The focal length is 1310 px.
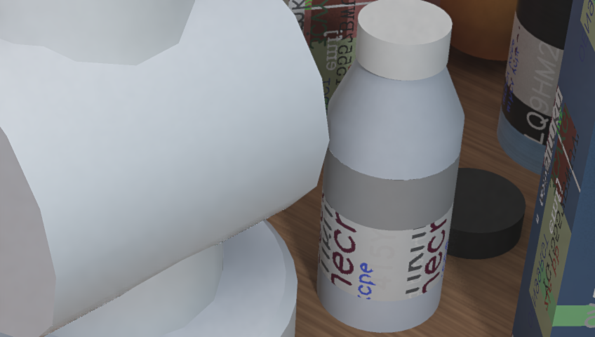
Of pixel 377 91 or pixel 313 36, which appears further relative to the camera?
pixel 313 36

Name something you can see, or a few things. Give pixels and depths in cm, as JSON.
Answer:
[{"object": "cap", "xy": [485, 215], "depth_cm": 50.0}]

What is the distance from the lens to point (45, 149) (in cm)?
34.0

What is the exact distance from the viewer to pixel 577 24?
0.380 meters

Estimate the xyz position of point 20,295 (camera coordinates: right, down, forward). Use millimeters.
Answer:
(-78, 36, 369)

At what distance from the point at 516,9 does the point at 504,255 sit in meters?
0.102

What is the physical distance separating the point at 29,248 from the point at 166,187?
41mm

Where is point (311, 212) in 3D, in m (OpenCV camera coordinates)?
(0.006, 0.017, 0.519)

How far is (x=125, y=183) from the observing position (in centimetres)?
35.3

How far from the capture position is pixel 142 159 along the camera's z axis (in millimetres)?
355

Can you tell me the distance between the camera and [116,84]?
0.354m

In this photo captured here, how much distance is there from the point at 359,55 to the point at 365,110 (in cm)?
1.8

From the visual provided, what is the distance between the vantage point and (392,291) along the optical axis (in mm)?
453

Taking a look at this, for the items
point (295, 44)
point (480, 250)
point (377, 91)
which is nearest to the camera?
point (295, 44)

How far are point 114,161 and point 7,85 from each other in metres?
0.034

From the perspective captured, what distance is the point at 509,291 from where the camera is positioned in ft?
1.593

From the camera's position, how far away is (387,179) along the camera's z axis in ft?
1.394

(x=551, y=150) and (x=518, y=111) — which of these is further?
(x=518, y=111)
